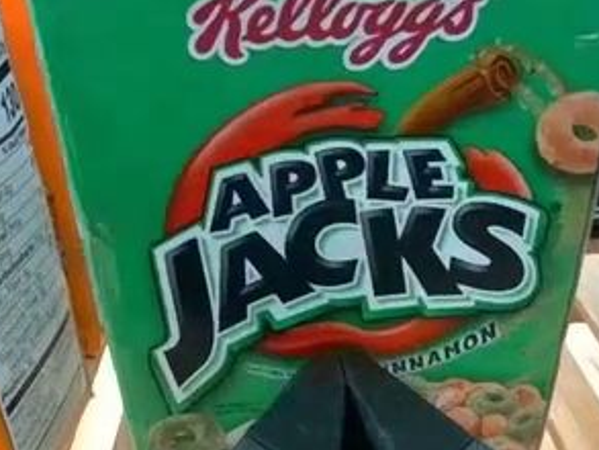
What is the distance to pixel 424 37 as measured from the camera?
0.08 meters

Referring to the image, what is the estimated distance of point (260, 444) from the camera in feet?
0.23

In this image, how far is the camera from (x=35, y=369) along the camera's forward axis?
0.14 meters

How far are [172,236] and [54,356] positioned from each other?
0.07 metres

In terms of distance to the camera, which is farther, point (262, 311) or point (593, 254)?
point (593, 254)

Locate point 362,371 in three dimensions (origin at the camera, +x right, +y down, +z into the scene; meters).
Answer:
(0.009, 0.021, 0.095)

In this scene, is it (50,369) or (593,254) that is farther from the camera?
(593,254)

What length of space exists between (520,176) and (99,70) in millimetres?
56

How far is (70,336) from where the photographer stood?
0.15 metres

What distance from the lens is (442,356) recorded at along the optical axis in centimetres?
10.3

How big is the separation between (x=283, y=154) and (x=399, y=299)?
2.9cm

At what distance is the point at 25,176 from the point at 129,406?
0.170 ft

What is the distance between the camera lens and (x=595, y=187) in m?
0.09

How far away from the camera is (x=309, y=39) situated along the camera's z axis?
80 mm

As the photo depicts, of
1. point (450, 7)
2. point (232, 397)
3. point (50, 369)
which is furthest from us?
point (50, 369)

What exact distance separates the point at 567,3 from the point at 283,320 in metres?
0.06

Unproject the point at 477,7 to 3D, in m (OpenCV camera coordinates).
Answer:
(0.021, -0.025, 0.079)

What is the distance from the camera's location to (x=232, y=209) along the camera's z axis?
0.09 metres

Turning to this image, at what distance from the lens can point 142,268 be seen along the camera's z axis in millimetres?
94

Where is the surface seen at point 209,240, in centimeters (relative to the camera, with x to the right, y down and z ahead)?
(-1.3, 0.2, 9.2)

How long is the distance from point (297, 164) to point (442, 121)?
0.063 ft

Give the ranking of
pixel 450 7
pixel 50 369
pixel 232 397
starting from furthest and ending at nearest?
pixel 50 369
pixel 232 397
pixel 450 7
